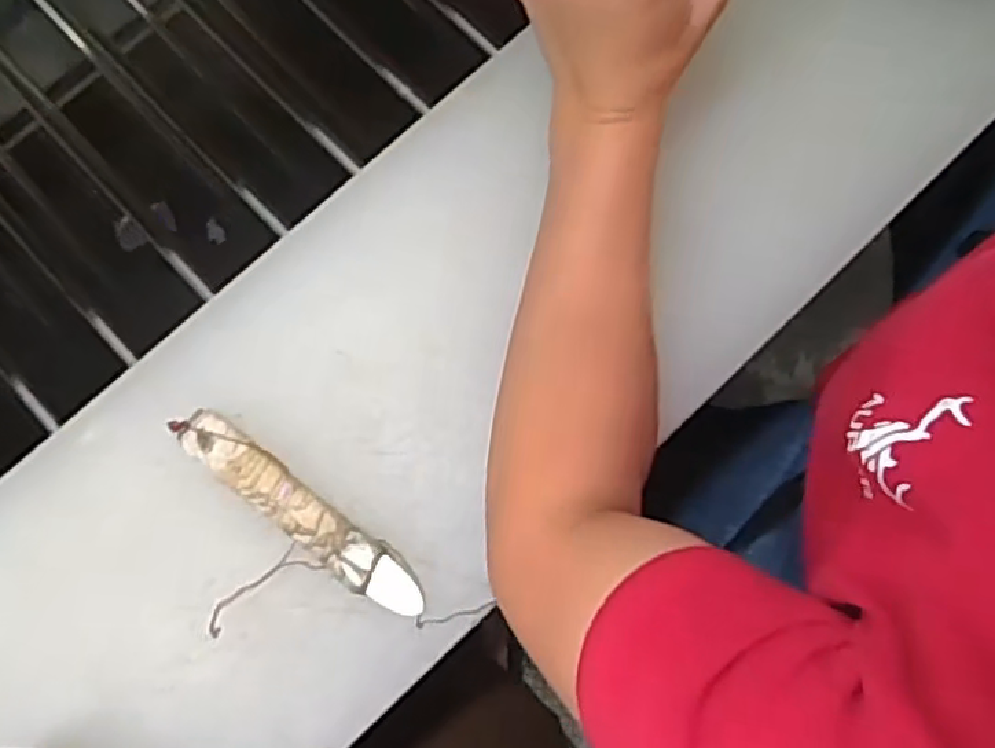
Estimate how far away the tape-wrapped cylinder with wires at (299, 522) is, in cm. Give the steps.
Opposite edges: (179, 418), (423, 613)
Physical size ≈ 17.3 cm
Size in pixels = √((423 − 179)² + (613 − 418)²) = 312 px
Focal length ≈ 880 px
Distance from the camera = focal length × physical size / size in pixels = 880 × 17.3 / 312 = 48.8 cm
